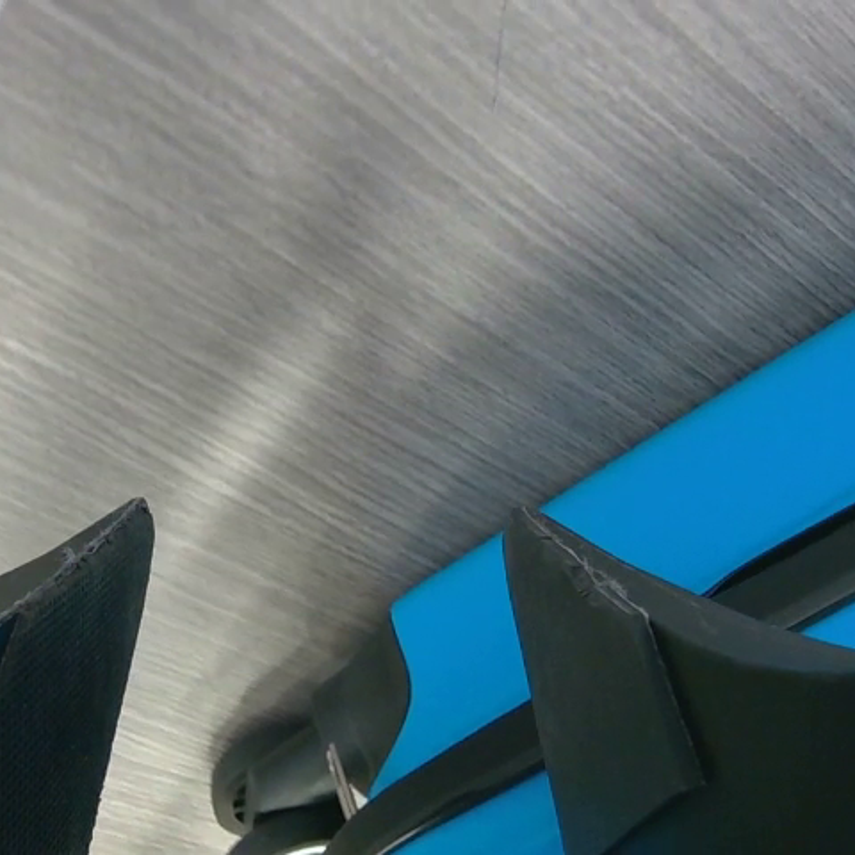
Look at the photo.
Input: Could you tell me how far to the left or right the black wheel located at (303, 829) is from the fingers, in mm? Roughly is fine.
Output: 13 millimeters left.
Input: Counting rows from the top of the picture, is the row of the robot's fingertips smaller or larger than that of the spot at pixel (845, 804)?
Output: Smaller.
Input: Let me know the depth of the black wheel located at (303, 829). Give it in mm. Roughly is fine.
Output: 240 millimeters.
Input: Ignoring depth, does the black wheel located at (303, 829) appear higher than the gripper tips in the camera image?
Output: No.
